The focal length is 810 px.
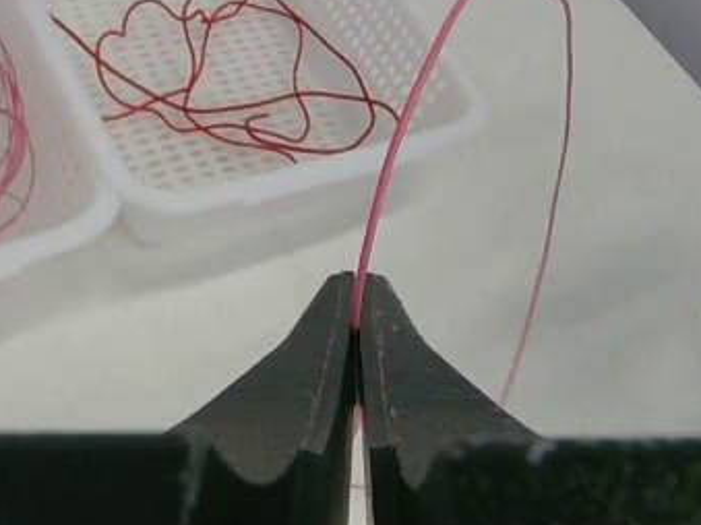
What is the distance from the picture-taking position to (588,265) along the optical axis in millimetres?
631

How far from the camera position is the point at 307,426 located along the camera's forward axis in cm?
8.0

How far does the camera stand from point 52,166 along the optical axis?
449 millimetres

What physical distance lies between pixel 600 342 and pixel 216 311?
280 mm

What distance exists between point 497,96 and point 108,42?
329mm

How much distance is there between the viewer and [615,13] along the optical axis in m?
0.83

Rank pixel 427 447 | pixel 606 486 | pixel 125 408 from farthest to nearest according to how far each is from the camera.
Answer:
pixel 125 408 > pixel 427 447 > pixel 606 486

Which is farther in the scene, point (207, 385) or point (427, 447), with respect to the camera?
point (207, 385)

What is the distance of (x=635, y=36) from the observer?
82.2 cm

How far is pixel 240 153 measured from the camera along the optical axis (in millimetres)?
570

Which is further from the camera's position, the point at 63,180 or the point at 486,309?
the point at 486,309

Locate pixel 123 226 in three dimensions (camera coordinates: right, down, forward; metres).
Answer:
(-0.145, -0.024, 0.519)

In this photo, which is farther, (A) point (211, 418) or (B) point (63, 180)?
(B) point (63, 180)

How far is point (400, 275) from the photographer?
1.872 ft

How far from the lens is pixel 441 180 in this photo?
630 millimetres

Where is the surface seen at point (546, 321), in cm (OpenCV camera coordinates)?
(14.2, 4.2, 58.9)

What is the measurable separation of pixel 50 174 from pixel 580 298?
38.2 cm

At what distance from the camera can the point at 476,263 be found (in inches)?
23.54

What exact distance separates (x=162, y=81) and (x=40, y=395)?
24.3cm

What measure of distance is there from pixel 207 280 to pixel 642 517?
0.50m

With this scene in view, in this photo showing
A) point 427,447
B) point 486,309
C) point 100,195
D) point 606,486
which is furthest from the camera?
point 486,309

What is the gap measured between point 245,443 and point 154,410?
413 millimetres

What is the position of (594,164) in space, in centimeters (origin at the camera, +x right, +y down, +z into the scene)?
(21.2, -8.5, 69.6)
